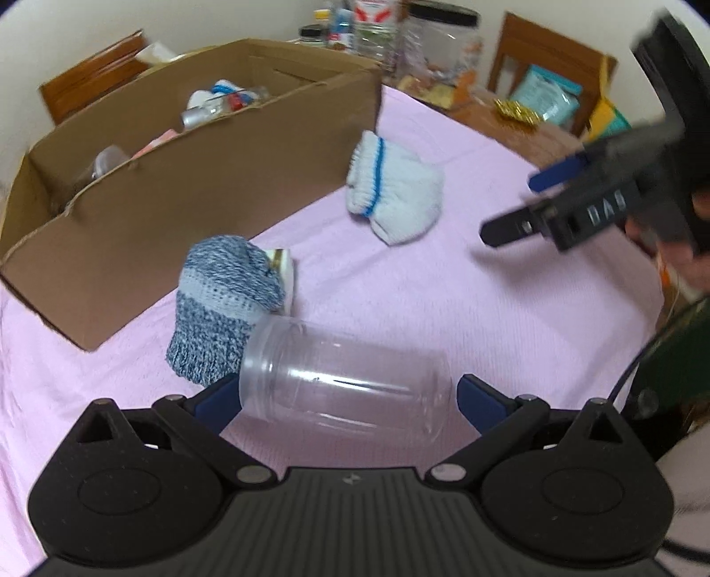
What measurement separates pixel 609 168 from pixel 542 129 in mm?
348

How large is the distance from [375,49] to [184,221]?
400mm

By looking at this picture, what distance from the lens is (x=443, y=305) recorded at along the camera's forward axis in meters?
0.210

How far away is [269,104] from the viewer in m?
0.166

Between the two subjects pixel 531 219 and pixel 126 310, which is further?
pixel 126 310

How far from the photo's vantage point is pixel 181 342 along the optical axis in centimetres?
15.3

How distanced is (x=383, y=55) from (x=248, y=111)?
361 millimetres

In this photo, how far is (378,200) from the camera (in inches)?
8.96

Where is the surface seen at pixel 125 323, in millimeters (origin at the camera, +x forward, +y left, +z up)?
(199, 165, -18)

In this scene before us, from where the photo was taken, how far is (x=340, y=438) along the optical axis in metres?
0.164

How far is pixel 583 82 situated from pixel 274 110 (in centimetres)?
92.7

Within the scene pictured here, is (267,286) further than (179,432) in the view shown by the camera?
Yes

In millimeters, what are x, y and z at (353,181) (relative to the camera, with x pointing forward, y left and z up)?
(237, -1, 88)

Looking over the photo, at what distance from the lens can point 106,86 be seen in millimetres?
667

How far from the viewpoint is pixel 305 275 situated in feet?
0.732

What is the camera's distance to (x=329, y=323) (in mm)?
203

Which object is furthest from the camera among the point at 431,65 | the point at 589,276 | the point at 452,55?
the point at 431,65

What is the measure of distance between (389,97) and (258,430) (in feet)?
1.396

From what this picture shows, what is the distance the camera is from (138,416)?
81mm

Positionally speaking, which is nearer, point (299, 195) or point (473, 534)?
point (473, 534)

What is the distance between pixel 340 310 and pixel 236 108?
228 millimetres

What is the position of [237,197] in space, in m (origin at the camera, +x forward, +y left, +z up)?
(0.203, 0.076, 0.067)

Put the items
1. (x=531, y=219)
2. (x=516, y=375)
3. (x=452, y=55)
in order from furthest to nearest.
(x=452, y=55), (x=516, y=375), (x=531, y=219)
